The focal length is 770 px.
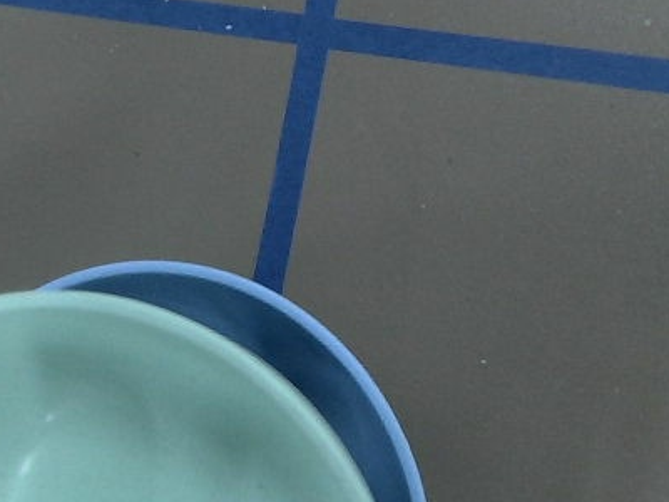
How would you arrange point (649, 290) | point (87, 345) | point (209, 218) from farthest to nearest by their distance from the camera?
point (209, 218)
point (649, 290)
point (87, 345)

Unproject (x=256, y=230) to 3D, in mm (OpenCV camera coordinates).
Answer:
(-25, -7, 244)

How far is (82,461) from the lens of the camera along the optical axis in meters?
0.20

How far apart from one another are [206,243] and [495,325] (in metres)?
0.09

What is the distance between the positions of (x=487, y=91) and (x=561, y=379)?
8.8 cm

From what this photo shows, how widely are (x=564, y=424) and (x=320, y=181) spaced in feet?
0.34

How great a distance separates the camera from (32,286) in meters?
0.26

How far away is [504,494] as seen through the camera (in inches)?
9.05

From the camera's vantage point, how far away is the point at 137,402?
0.20 metres

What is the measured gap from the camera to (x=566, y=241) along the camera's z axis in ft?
0.75

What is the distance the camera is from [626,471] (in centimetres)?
22.4

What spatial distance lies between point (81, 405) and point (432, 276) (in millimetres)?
106

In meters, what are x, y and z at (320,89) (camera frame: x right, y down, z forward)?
(-0.005, -0.051, 0.242)

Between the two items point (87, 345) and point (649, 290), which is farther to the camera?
point (649, 290)

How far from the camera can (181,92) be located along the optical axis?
0.25 meters

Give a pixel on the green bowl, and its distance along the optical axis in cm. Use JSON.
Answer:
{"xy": [81, 474], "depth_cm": 20.3}

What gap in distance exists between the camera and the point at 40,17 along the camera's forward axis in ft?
0.85

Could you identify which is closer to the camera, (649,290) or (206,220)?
(649,290)

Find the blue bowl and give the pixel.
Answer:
(355, 384)
